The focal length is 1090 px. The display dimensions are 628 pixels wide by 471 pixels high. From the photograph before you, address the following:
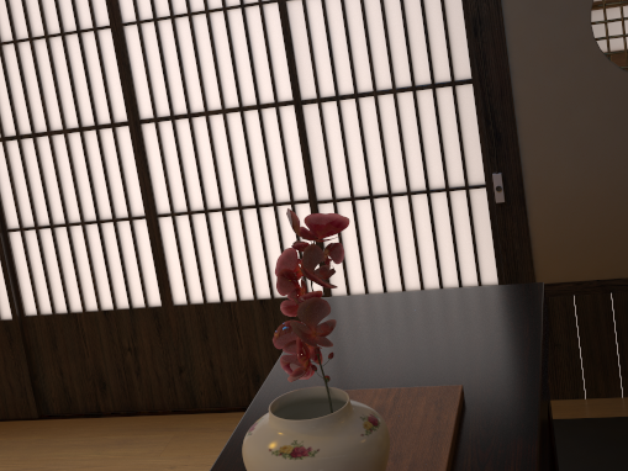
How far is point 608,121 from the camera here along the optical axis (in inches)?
149

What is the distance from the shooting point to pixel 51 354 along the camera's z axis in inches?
179

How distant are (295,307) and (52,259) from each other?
544 cm

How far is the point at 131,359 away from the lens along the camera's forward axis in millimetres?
4472

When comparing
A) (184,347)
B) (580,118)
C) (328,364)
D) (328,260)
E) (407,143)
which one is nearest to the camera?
(328,260)

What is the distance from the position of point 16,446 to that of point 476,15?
243 cm

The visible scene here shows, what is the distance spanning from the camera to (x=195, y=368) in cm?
442

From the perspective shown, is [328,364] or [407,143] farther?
[407,143]

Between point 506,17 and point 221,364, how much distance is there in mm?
1746

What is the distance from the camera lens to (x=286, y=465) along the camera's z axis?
1340 mm

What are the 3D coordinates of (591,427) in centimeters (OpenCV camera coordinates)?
(93, 64, 383)

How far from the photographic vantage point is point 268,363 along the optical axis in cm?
435

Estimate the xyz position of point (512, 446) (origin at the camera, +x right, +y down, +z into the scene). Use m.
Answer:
(0.29, 0.30, 1.64)

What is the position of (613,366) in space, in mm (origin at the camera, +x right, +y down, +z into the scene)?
(1057, 460, 4005)

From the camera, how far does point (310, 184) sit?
407 centimetres

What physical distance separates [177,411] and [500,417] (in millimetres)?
2911

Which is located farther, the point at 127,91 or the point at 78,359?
the point at 78,359

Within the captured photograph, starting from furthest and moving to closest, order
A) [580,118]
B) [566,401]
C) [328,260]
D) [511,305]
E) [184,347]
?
[184,347] → [566,401] → [580,118] → [511,305] → [328,260]

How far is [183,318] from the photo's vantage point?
14.4ft

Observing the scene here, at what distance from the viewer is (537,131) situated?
151 inches

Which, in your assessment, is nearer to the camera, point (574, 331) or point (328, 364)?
point (328, 364)

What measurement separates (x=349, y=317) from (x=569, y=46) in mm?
1834

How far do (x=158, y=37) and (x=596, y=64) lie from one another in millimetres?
1583
